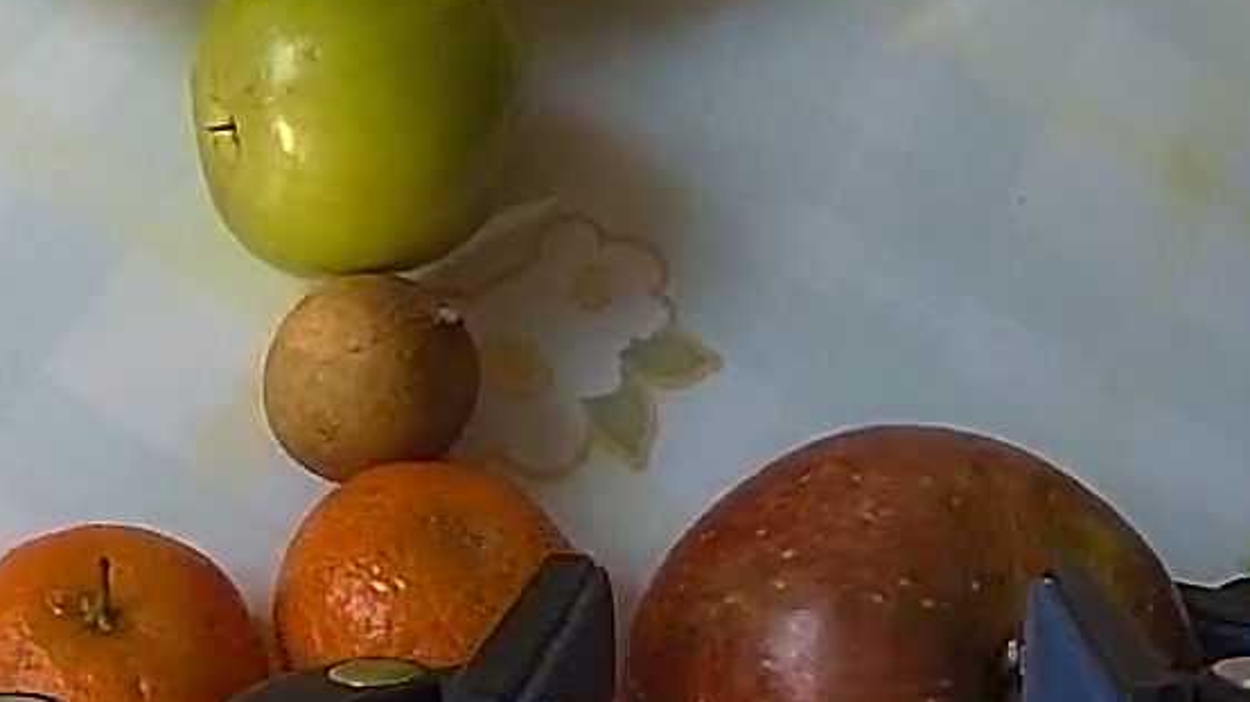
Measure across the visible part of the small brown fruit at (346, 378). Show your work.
Actual size: about 2.7 cm
Edge pixels: (263, 400), (475, 346)
Size in the image = sqrt((475 - 263)^2 + (400 - 346)^2) = 219 px
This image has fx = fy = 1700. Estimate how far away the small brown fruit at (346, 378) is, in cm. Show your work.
Depth = focal length * actual size / size in the image = 1700 * 2.7 / 219 = 21.0 cm
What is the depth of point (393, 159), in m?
0.204
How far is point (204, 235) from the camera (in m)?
0.227
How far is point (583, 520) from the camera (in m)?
0.225
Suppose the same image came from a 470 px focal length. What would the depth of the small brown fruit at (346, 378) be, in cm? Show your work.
Depth = focal length * actual size / size in the image = 470 * 2.7 / 219 = 5.8 cm
